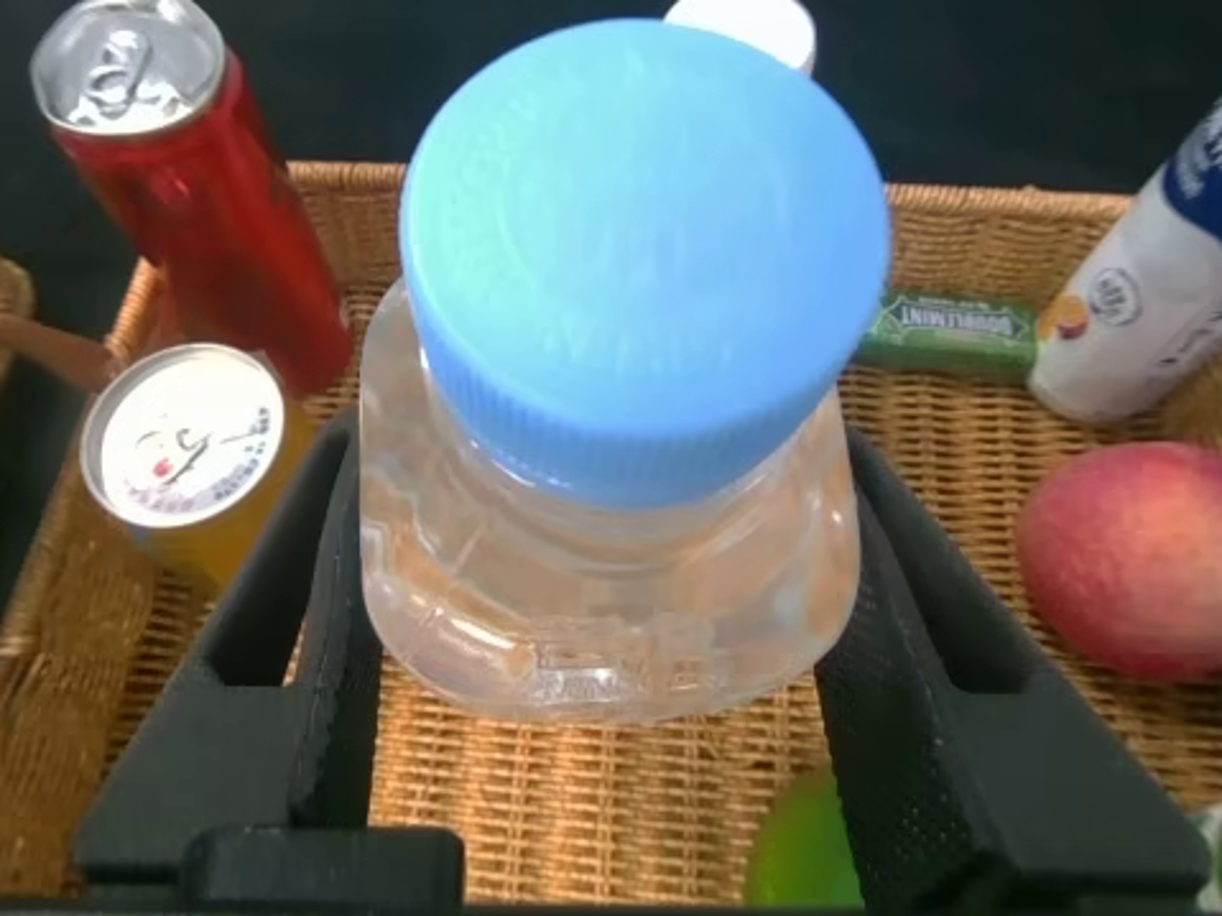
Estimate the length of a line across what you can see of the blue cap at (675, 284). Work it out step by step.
Real size ≈ 4.2 cm
Edges: (429, 131), (831, 382)
Size in pixels = √((831 - 429)² + (382 - 131)²) = 474 px
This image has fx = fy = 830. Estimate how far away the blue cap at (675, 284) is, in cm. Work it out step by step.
Distance = focal length · real size / size in pixels = 830 · 4.2 / 474 = 7.4 cm
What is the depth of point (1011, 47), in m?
0.41
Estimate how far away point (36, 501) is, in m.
0.35
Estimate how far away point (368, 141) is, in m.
0.40
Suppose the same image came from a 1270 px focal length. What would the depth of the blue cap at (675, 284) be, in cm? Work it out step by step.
Distance = focal length · real size / size in pixels = 1270 · 4.2 / 474 = 11.3 cm
